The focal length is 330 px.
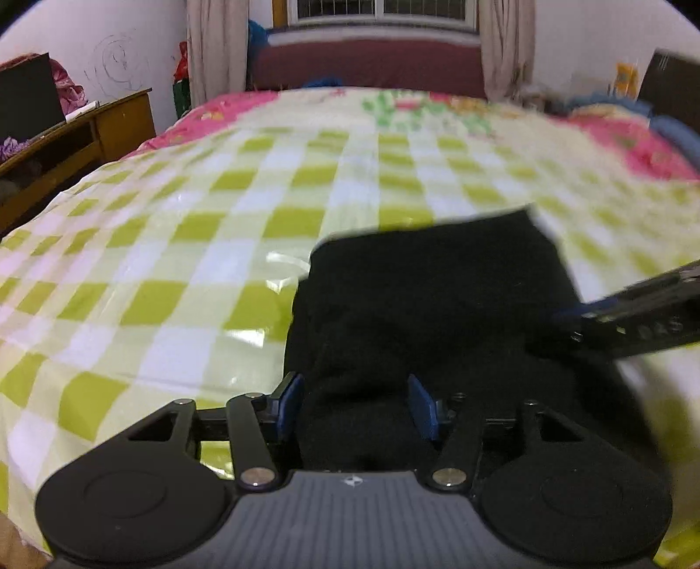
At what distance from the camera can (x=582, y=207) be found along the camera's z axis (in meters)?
0.397

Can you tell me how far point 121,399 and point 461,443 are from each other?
0.700 ft

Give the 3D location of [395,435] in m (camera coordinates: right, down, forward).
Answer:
(0.019, 0.061, 0.138)

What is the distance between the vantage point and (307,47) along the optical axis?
164.0 centimetres

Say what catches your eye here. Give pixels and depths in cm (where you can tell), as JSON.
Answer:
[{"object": "bed", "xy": [175, 245], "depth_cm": 30.5}, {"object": "black pants", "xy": [428, 297]}]

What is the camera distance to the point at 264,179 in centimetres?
39.6

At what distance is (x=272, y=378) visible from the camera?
0.632ft

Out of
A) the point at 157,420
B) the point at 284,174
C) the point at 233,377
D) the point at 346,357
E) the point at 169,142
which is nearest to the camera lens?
the point at 157,420

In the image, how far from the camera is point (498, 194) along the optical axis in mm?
395

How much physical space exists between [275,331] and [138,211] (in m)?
0.326

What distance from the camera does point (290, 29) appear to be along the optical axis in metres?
1.633

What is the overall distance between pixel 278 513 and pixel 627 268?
422mm

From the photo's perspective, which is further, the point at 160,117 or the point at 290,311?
the point at 160,117

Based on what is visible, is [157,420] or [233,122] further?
[233,122]

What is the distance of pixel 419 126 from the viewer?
62.7 cm

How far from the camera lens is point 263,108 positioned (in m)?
0.839

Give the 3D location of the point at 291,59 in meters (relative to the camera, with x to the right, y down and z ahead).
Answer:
(-0.402, -1.587, 1.683)

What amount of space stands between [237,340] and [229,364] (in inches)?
0.83
